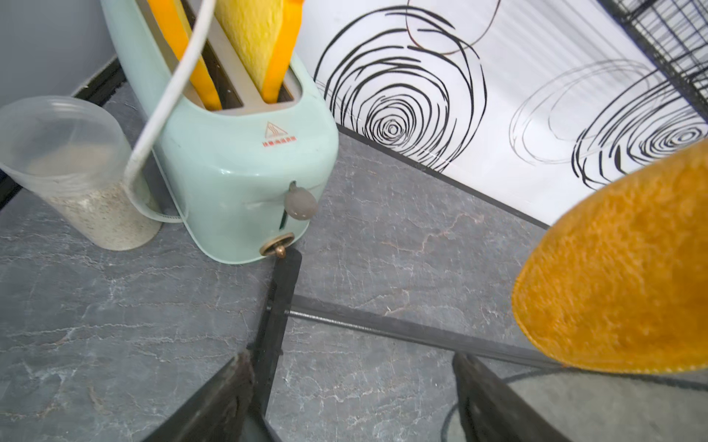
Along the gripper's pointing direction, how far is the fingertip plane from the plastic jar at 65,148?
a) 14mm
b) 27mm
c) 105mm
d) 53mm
c)
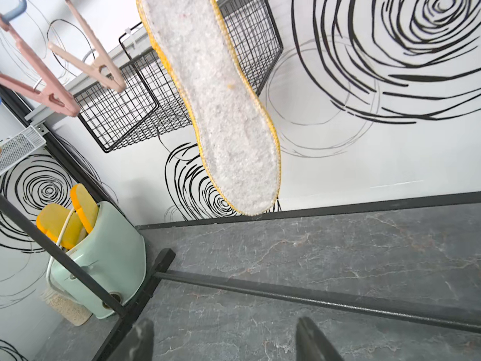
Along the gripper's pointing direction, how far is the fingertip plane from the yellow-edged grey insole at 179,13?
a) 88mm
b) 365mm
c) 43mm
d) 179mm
d)
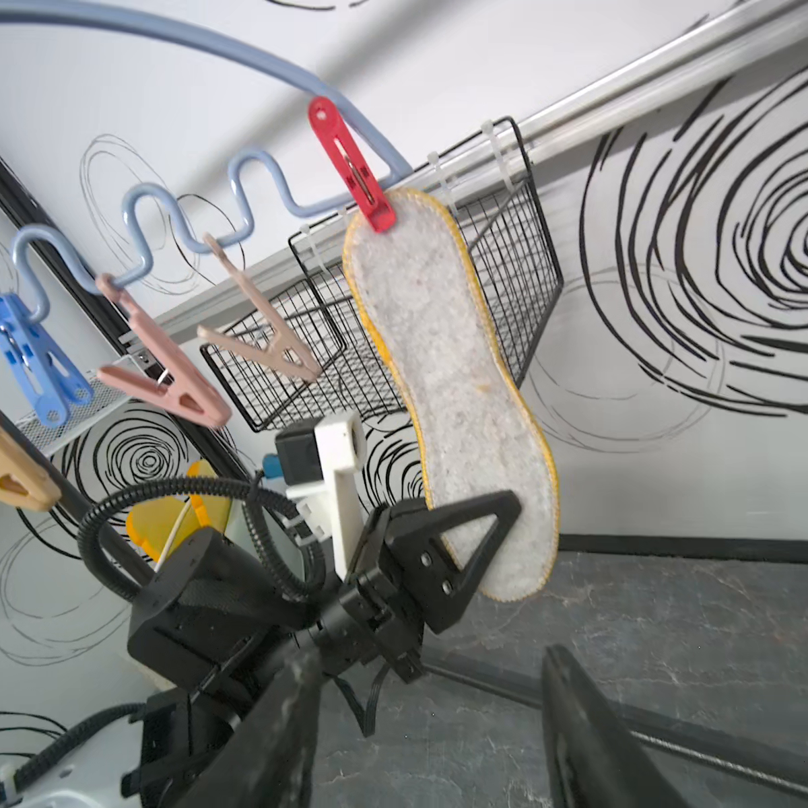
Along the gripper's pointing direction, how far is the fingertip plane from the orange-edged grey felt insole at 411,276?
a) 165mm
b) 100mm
a)
